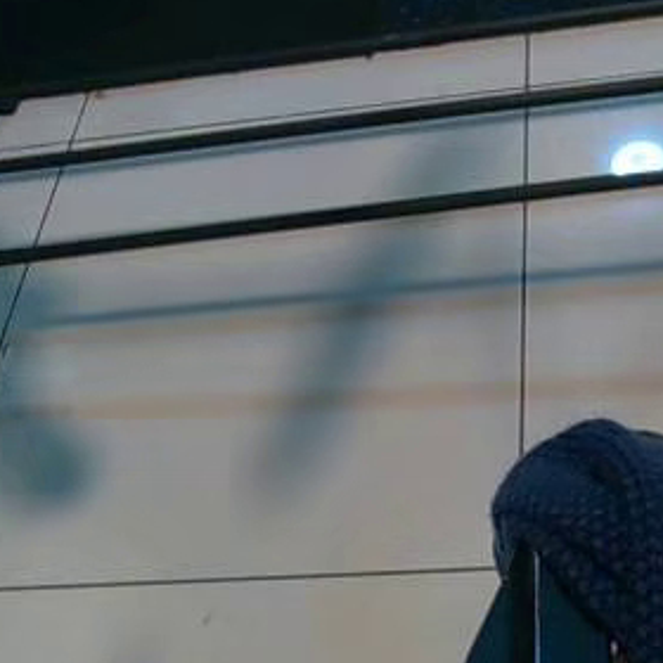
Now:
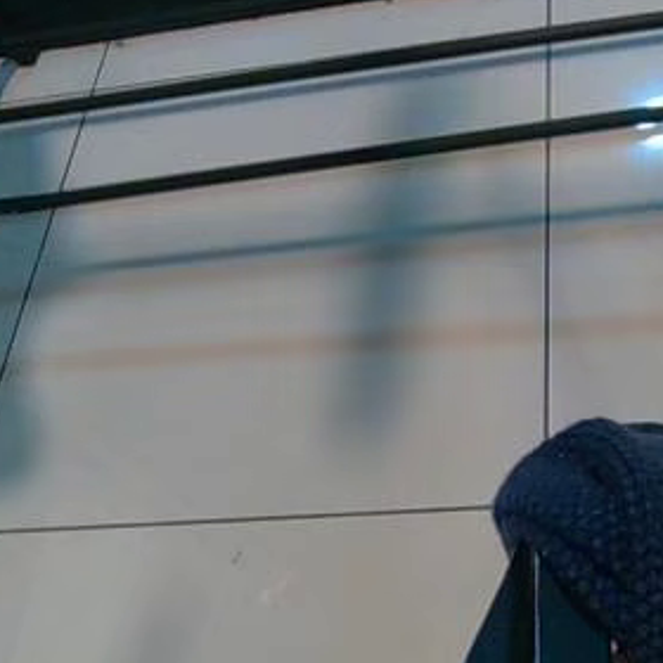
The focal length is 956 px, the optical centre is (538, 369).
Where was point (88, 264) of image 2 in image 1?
[61, 317]
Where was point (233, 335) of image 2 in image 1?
[207, 391]
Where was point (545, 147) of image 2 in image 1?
[522, 209]
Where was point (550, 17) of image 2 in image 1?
[528, 80]
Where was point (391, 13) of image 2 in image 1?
[372, 71]
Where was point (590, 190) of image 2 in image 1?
[566, 251]
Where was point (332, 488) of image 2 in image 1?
[304, 549]
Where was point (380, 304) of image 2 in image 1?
[355, 362]
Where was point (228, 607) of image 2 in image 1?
out of view
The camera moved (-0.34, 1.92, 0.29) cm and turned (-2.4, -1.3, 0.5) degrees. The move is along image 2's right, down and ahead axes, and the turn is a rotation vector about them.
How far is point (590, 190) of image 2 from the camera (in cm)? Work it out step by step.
Match in image 1: (566, 251)
Lens distortion: small
Without the rotation = (566, 251) rotated by (2.4, 1.3, -0.5) degrees = (587, 210)
Shift in y = 210 - 190 = 20 px
Pixels from centre = 210 - 369 = -159 px
Depth = (focal length * move down - pixels from centre * move ahead) / shift = (956 * 1.92 - (-159) * 0.29) / 20 = (1835.52 - (-46.11)) / 20 = 1881.63 / 20 = 94.1 cm
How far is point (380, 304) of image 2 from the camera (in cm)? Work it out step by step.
Match in image 1: (355, 362)
Lens distortion: small
Without the rotation = (355, 362) rotated by (2.4, 1.3, -0.5) degrees = (377, 324)
Shift in y = 324 - 304 = 20 px
Pixels from centre = 324 - 369 = -45 px
Depth = (focal length * move down - pixels from centre * move ahead) / shift = (956 * 1.92 - (-45) * 0.29) / 20 = (1835.52 - (-13.05)) / 20 = 1848.57 / 20 = 92.4 cm
